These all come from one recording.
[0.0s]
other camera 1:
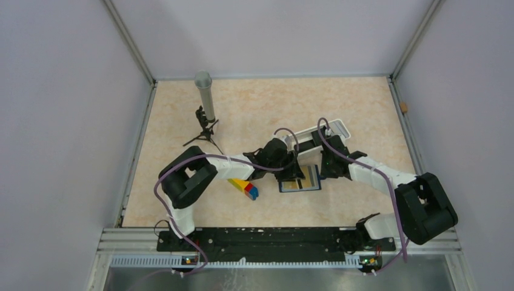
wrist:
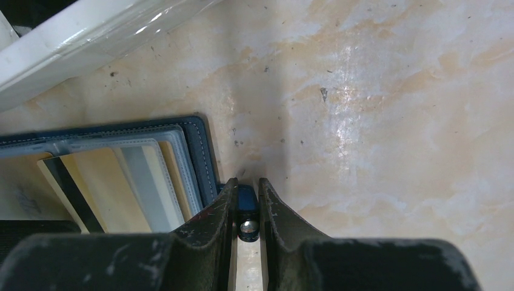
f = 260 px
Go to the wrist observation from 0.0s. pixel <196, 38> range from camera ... 0.13 m
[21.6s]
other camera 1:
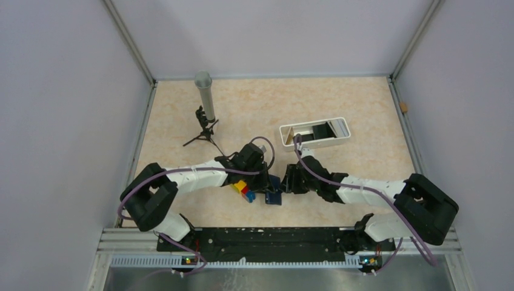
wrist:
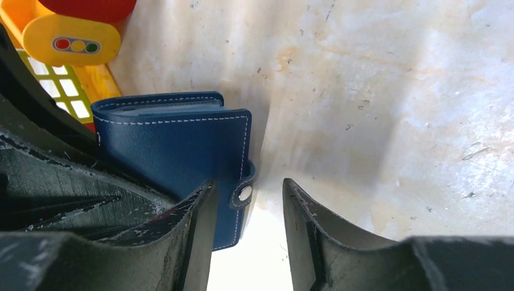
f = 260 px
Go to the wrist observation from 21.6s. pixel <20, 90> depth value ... 0.12 m
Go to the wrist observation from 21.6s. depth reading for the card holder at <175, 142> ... 0.13 m
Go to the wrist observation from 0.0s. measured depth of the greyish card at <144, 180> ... 0.14 m
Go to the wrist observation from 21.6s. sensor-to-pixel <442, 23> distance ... 0.11 m
